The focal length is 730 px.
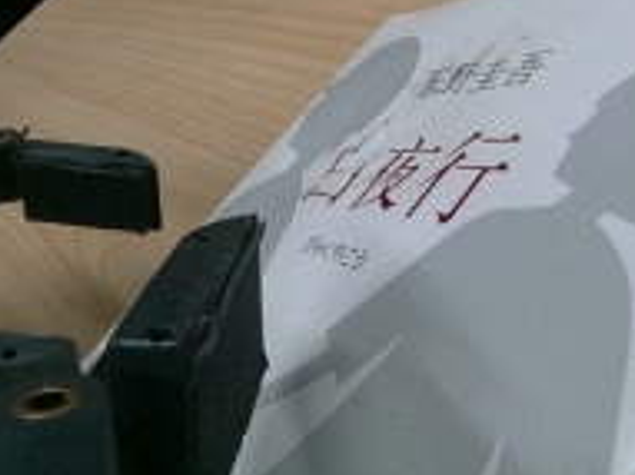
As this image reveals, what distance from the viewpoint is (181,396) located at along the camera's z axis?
0.226 feet

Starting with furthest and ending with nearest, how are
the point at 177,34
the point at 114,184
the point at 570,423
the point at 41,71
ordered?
the point at 41,71 > the point at 177,34 > the point at 114,184 > the point at 570,423

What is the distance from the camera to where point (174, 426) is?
7.0 cm

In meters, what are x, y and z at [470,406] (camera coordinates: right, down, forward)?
(0.017, 0.018, 0.077)

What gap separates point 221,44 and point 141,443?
298 millimetres

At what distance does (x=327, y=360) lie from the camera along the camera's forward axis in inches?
3.94

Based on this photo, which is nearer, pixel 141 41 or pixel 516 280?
pixel 516 280

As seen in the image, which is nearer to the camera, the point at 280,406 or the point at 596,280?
the point at 596,280

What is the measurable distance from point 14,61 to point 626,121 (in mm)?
470

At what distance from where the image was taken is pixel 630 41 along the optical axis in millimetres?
101

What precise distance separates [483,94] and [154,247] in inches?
6.82

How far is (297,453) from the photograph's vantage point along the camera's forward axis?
0.09 m

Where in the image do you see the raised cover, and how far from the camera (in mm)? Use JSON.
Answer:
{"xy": [603, 207], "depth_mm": 81}

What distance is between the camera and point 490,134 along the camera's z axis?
11.3 cm

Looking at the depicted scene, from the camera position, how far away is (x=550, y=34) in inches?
4.96

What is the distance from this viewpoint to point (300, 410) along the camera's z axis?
0.10 m

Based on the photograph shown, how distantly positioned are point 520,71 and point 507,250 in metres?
0.05

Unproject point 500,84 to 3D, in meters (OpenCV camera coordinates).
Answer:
(0.033, -0.027, 0.125)
